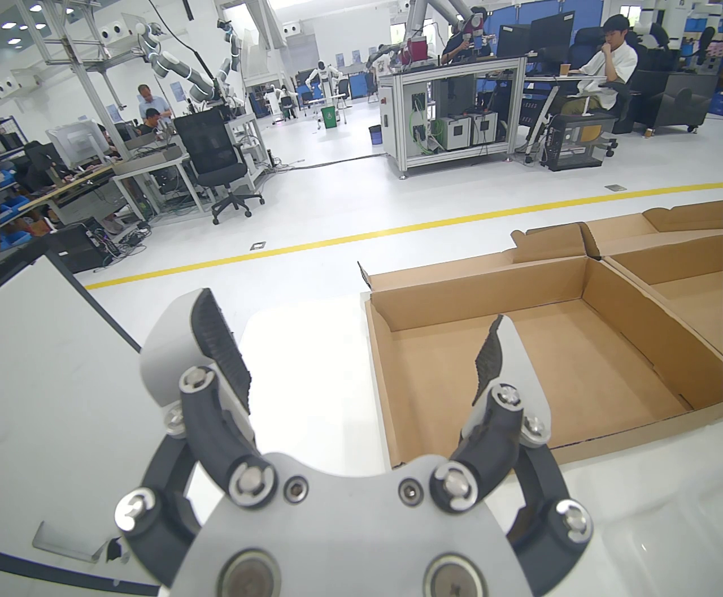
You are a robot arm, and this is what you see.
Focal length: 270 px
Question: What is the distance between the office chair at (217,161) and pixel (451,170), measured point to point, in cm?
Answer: Somewhere around 242.6 cm.

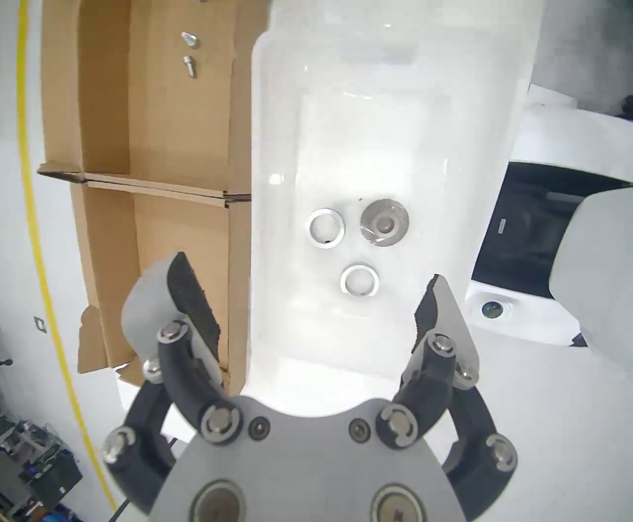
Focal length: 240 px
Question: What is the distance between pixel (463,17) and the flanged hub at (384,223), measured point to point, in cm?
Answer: Somewhere around 22.2 cm.

